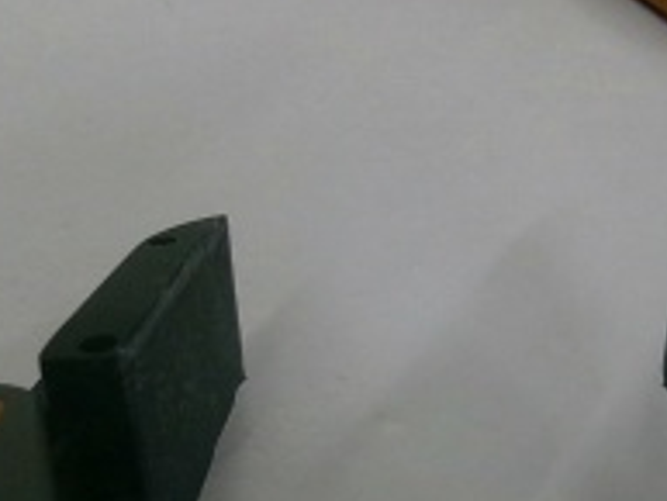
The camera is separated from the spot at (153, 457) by 0.07m.
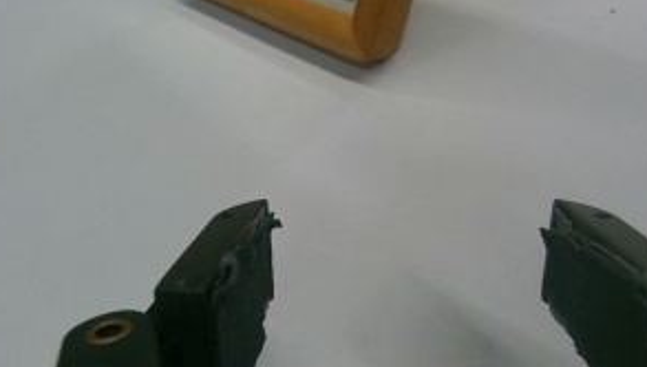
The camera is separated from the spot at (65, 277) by 0.15m.
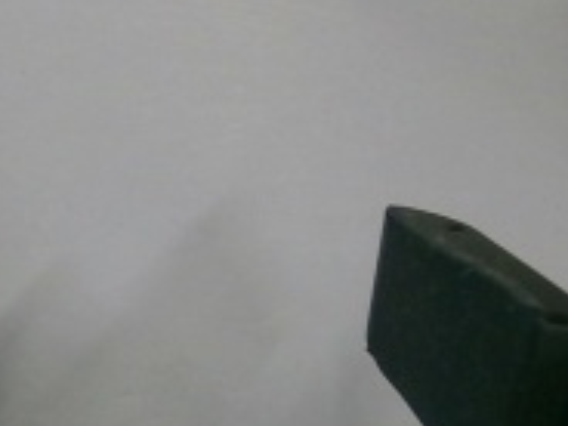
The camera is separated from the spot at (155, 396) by 0.12m.
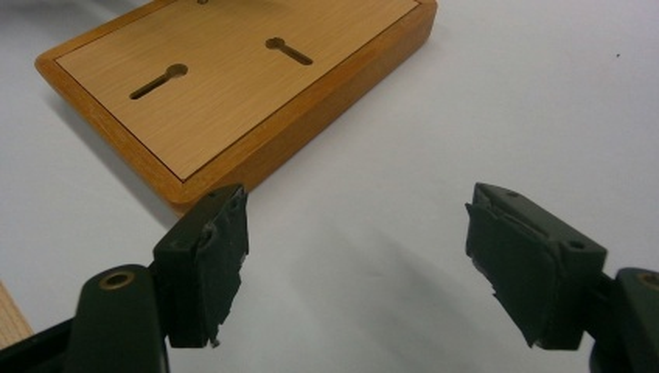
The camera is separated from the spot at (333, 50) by 0.16m.
